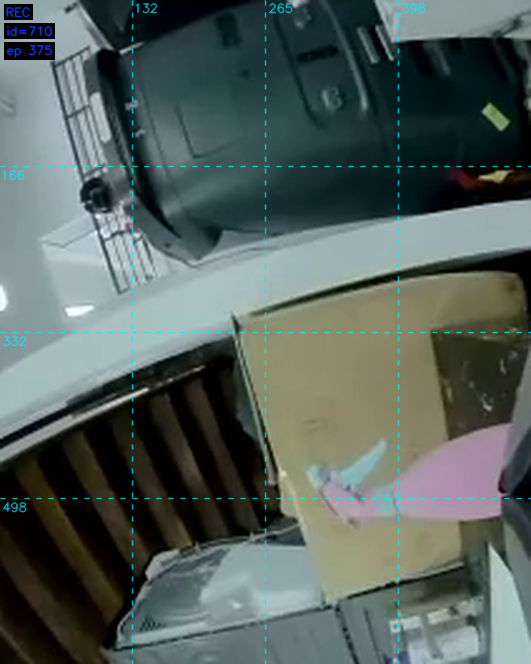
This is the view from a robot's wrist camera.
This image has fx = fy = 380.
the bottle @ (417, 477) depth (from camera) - 12 inches
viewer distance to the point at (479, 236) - 29 inches
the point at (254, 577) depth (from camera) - 40 inches
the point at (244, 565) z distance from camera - 44 inches
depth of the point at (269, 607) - 36 inches
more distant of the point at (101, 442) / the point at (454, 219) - the point at (101, 442)
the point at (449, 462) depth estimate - 12 inches
